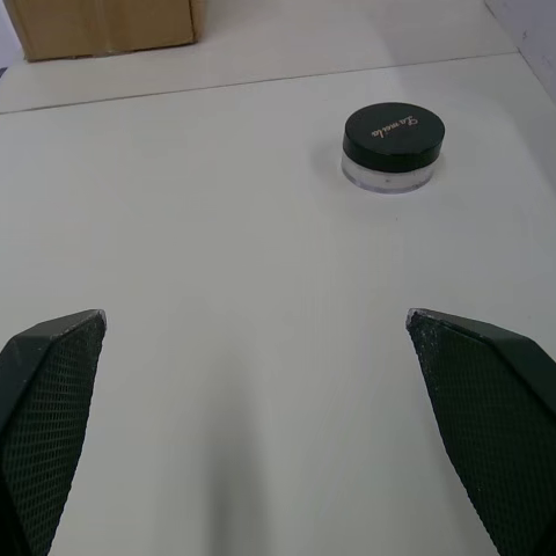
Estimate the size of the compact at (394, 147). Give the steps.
Real size ≈ 5.0 cm
Endpoints: (344, 141), (440, 154)
Size in pixels = sqrt((440 - 344)^2 + (154 - 141)^2) = 97 px
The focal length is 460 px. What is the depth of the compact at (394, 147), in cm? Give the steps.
Depth = focal length * real size / size in pixels = 460 * 5.0 / 97 = 23.7 cm
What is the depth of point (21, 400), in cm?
6.2
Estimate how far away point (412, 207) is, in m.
0.239
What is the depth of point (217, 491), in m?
0.158
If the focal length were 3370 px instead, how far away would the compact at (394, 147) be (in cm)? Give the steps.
Depth = focal length * real size / size in pixels = 3370 * 5.0 / 97 = 173.7 cm
